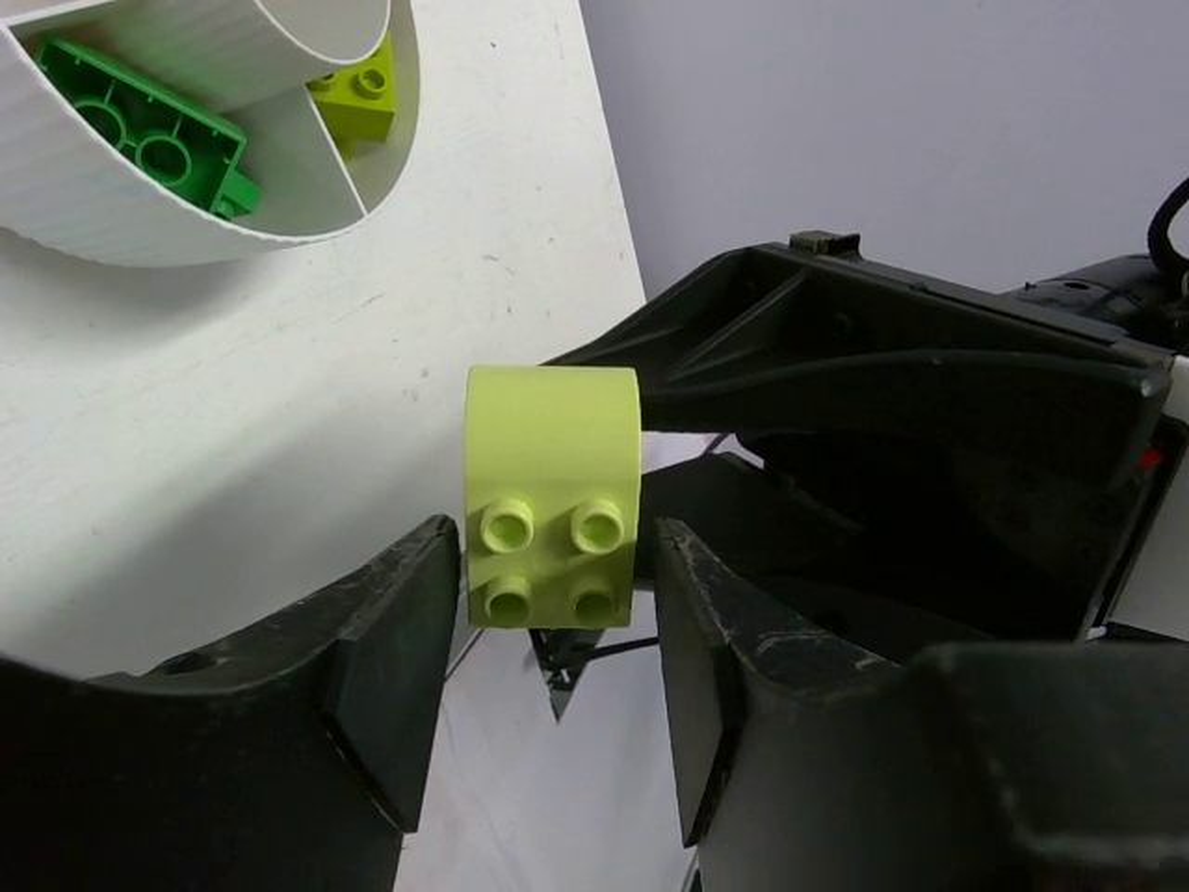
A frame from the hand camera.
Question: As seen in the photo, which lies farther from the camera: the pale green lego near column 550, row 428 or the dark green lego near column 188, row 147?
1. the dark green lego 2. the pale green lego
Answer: 1

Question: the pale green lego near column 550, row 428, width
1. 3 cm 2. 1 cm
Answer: 1

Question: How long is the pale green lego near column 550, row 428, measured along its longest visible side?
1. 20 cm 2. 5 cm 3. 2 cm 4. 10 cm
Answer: 2

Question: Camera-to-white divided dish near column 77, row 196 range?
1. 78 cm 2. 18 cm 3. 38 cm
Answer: 2

